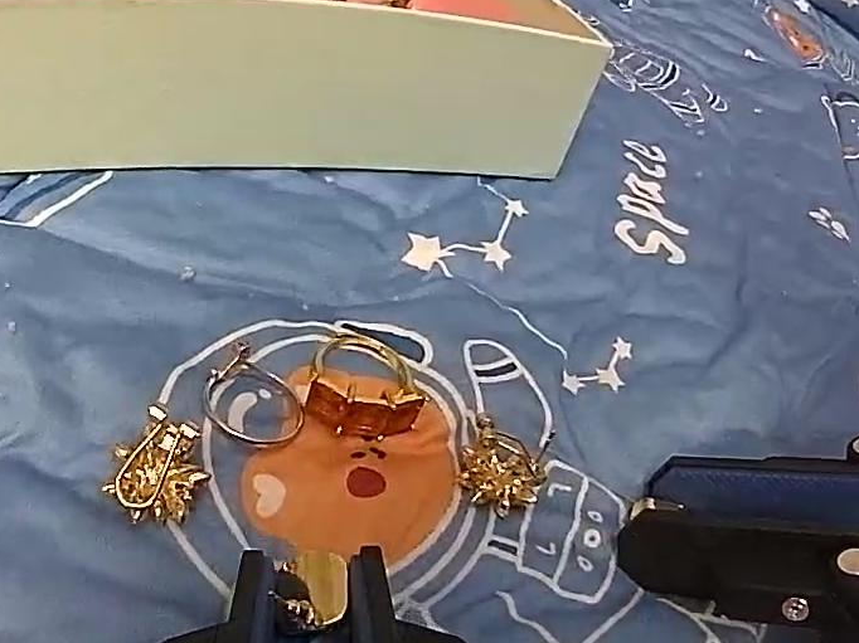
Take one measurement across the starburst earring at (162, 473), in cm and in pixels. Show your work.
Real span ~ 1.5 cm
Edge pixels: (134, 444), (192, 504)
Apparent span = sqrt((192 - 134)**2 + (504 - 444)**2) = 83 px
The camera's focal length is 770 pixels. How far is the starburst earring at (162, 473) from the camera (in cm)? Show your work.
Depth = focal length * real span / apparent span = 770 * 1.5 / 83 = 13.9 cm
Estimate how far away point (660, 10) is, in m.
0.39
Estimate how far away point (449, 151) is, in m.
0.21
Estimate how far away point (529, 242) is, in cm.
20.3
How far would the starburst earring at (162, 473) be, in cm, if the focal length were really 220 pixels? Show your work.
Depth = focal length * real span / apparent span = 220 * 1.5 / 83 = 4.0 cm
